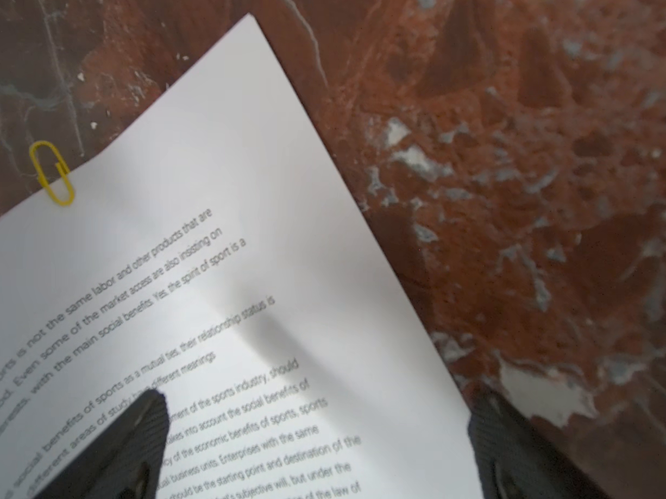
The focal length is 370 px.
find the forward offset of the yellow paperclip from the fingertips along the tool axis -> In the gripper's forward direction, the gap from the tips to the yellow paperclip measures 6.0 centimeters.
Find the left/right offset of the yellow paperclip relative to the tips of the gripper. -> The side-to-side move that centers the gripper on the yellow paperclip is 9.3 centimeters to the left.
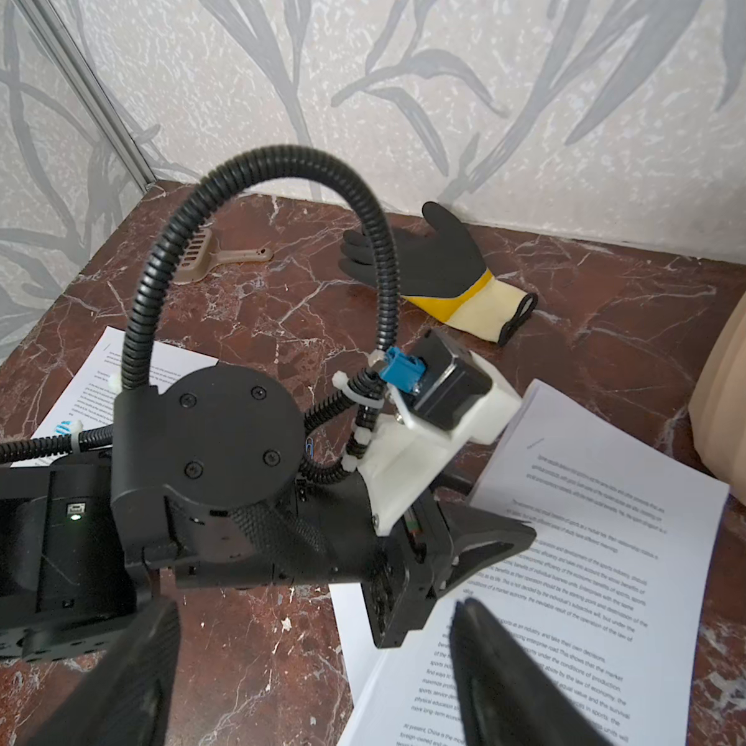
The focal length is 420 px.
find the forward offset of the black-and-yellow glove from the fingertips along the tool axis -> In the gripper's forward direction, the gap from the tips to the black-and-yellow glove measures 40.5 centimeters.
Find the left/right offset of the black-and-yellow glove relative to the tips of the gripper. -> The side-to-side move that centers the gripper on the black-and-yellow glove is 15.4 centimeters to the right.
